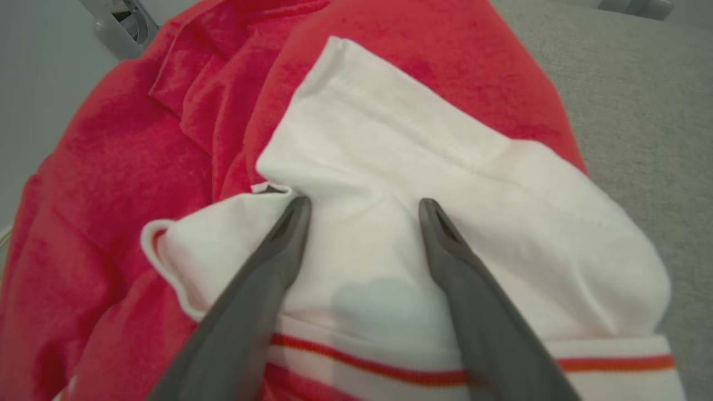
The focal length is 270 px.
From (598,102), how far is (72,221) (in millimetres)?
248

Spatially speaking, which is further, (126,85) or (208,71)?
(208,71)

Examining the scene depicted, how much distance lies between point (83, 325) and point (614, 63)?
288 millimetres

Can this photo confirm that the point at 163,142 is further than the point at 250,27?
No

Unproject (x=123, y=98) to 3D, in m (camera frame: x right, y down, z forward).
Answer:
(-0.095, -0.039, 0.108)

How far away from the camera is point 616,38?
17.1 cm

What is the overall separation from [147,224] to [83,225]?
20 mm

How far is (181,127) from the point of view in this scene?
0.401 feet

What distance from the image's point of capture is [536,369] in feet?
0.166

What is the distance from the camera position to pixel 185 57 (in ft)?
0.414

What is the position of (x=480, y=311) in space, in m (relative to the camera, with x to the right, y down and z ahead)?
(0.030, 0.029, 0.065)

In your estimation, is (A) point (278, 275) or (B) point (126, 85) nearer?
(A) point (278, 275)

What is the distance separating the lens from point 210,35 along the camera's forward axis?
13.2 cm

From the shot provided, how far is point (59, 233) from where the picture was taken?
0.089 m

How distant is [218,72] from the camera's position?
0.132 metres

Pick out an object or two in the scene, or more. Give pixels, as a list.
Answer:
- garment [423, 72]

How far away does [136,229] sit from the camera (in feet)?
0.334

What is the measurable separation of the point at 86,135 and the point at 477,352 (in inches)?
5.87
